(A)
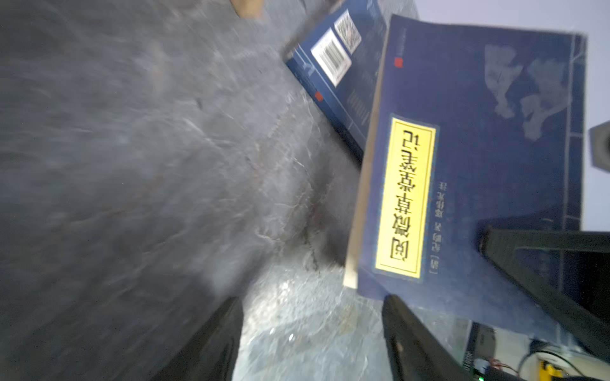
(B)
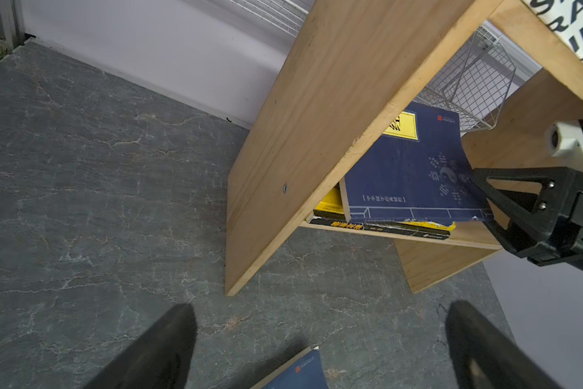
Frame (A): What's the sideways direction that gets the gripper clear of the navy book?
left

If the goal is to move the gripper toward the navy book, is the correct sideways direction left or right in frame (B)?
right

